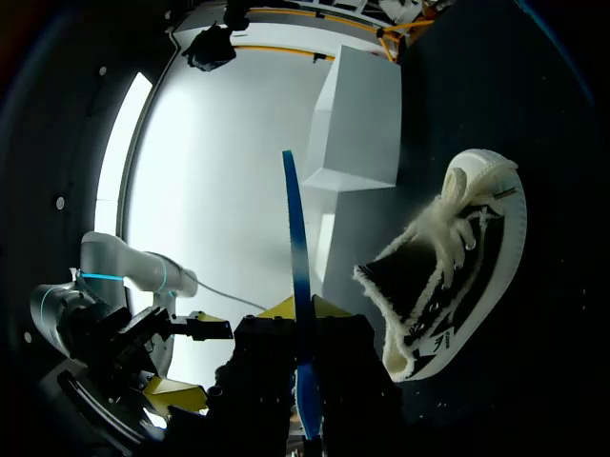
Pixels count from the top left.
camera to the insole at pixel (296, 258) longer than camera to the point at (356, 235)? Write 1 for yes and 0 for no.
0
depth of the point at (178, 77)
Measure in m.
Approximately 1.290m
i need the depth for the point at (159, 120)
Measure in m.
Approximately 1.326m
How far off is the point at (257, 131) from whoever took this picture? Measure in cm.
Approximately 146.1cm
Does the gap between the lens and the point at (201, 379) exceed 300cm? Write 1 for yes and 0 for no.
0
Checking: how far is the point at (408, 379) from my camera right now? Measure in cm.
Approximately 15.5cm
